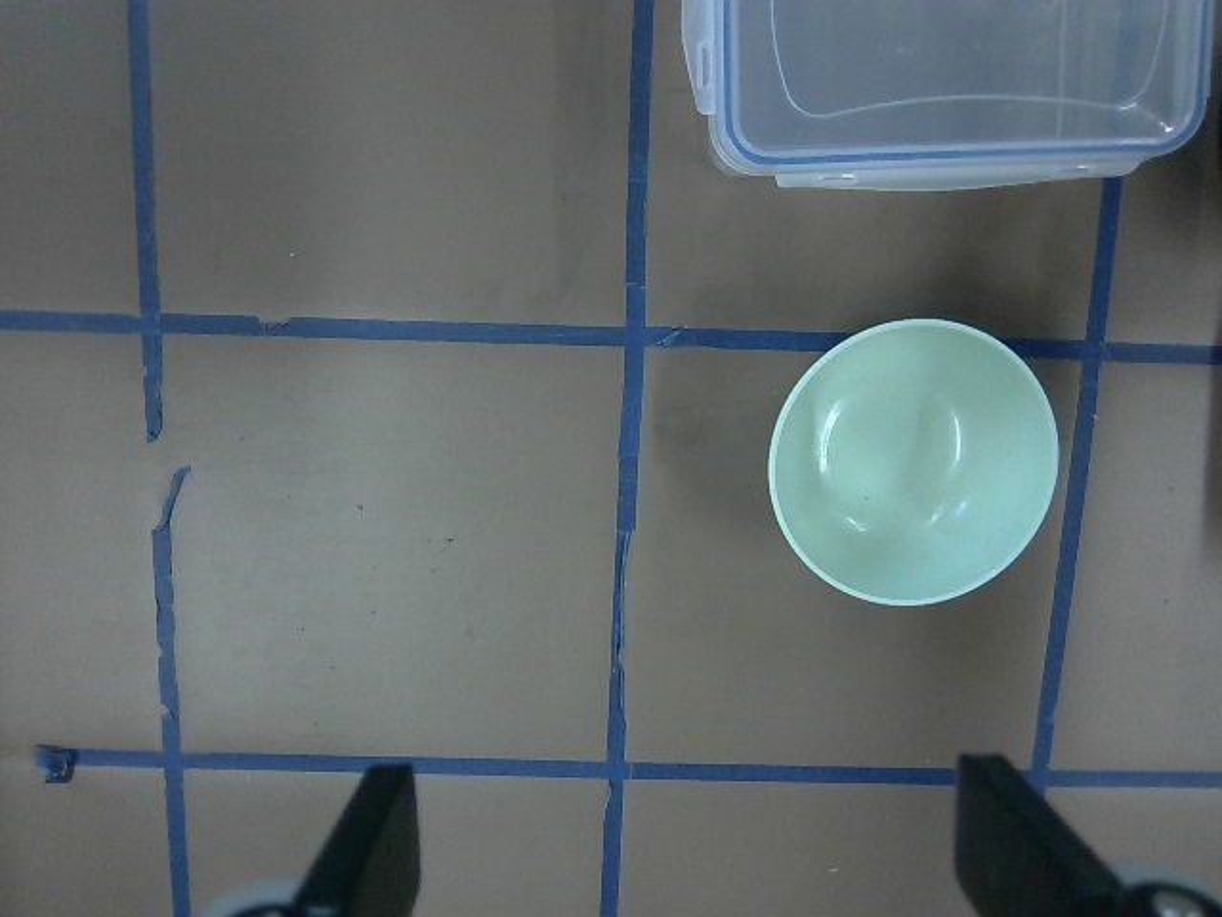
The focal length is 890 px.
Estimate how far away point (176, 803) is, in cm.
49.4
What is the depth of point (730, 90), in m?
0.363
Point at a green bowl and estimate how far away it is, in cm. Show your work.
Location: (913, 453)
Opposite edges: (912, 319), (912, 604)
Apparent size = 604 − 319 = 285 px
Actual size ≈ 13.4 cm
Distance from the camera = focal length × actual size ÷ apparent size = 890 × 13.4 ÷ 285 = 41.8 cm
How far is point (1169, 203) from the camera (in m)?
0.447
